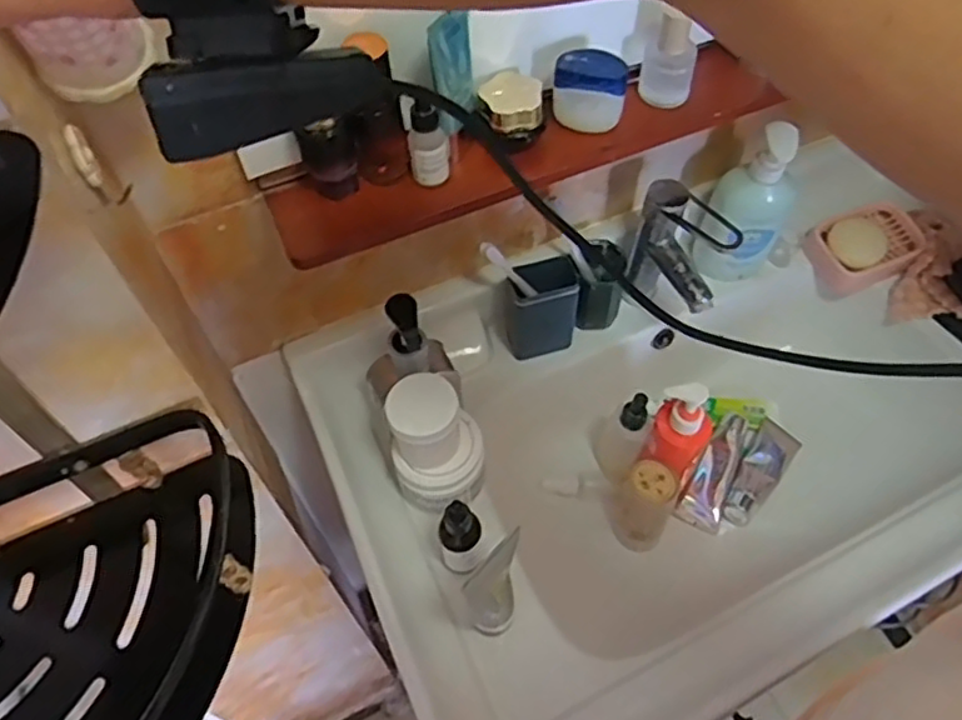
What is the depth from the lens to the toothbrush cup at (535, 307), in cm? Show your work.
Edges: (540, 260), (540, 357)
Physical size across the view ≈ 10.8 cm
Size in the image = 357 - 260 = 97 px
Focal length ≈ 740 px
Distance from the camera = focal length * physical size / size in the image = 740 * 10.8 / 97 = 82.4 cm
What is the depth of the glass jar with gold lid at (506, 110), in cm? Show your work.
Edges: (513, 69), (513, 152)
Physical size across the view ≈ 6.9 cm
Size in the image = 152 - 69 = 83 px
Distance from the camera = focal length * physical size / size in the image = 740 * 6.9 / 83 = 61.5 cm
